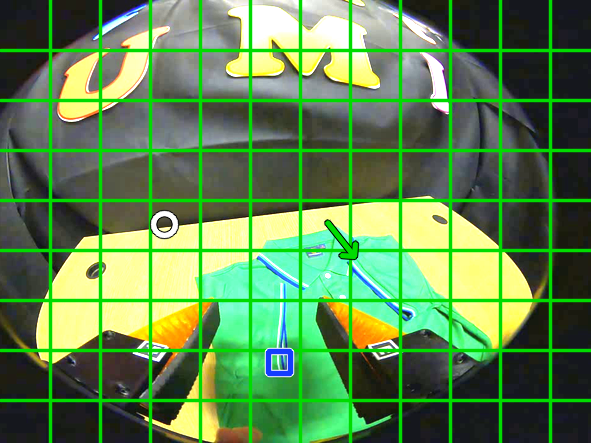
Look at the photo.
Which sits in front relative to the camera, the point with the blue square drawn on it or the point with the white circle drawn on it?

the point with the blue square drawn on it

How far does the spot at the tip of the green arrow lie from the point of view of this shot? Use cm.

29.3 centimetres

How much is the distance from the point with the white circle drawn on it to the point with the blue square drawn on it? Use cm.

37.1 centimetres

